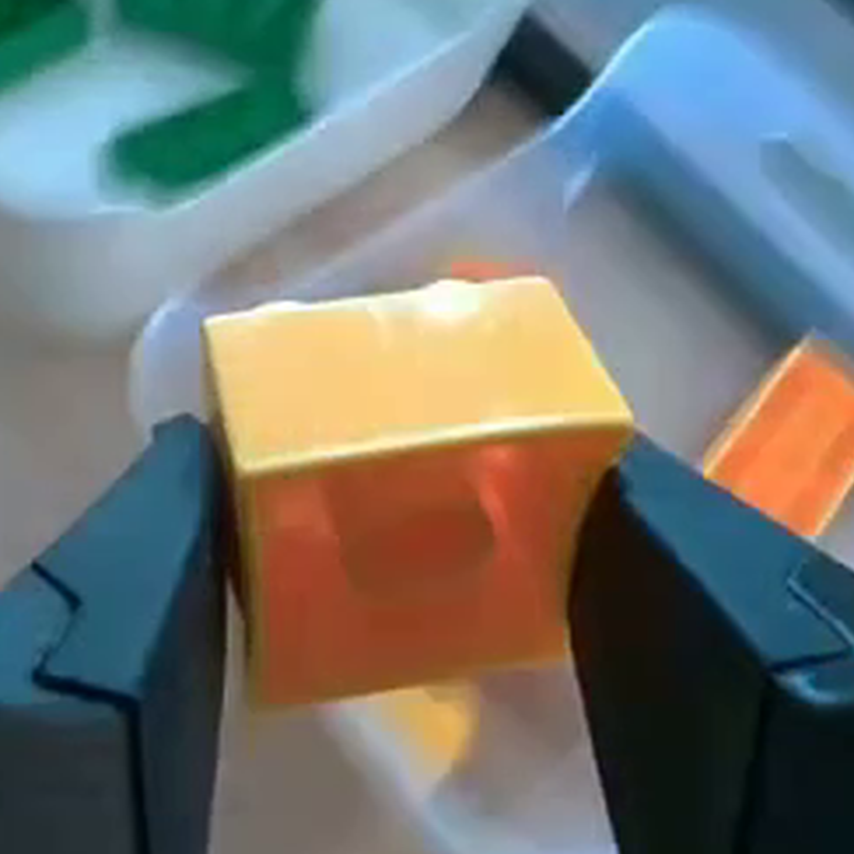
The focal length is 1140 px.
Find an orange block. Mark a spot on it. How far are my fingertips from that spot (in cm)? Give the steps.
Where the fingertips would meet: pixel (382, 466), depth: about 10.9 cm
Orange block: pixel (404, 474), depth: about 9.0 cm
Forward = object depth - fingertip depth = 9.0 - 10.9 = -1.9 cm
Right of the fingertips: about 0.0 cm
Down from the fingertips: about -0.3 cm
Straight-line distance = sqrt(forward^2 + right^2 + down^2) = sqrt((-1.9)^2 + 0.0^2 + (-0.3)^2) = 1.9 cm
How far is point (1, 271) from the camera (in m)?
0.318
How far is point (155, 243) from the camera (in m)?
0.297
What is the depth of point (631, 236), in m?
0.363
